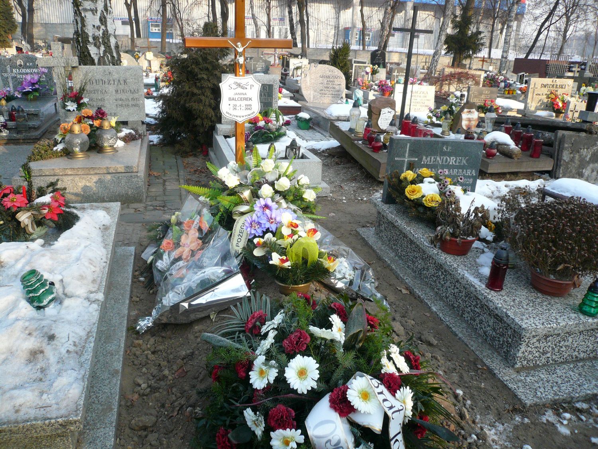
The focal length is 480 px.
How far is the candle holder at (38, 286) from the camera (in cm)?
187.8
